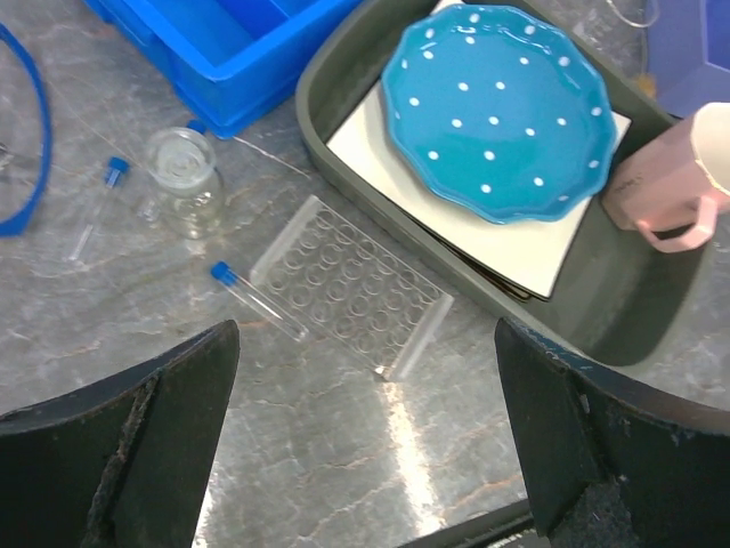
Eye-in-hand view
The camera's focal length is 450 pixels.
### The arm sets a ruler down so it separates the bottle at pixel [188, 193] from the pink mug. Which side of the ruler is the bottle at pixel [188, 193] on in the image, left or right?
left

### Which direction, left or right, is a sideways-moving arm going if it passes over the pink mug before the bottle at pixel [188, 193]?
left

